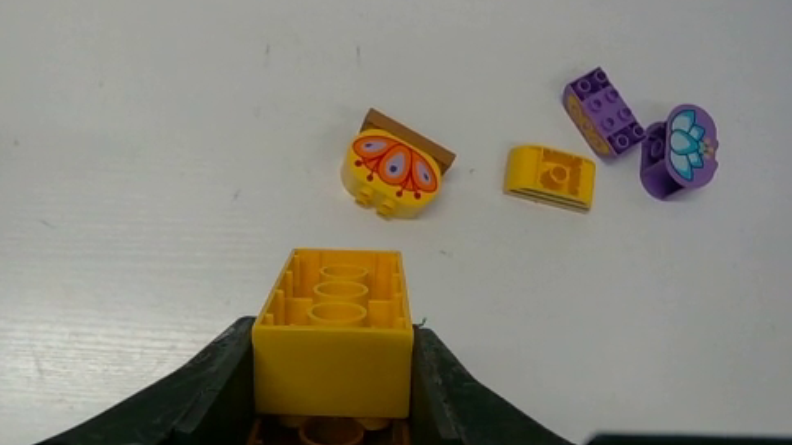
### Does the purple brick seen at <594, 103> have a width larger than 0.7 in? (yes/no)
Yes

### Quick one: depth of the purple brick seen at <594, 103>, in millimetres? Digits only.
453

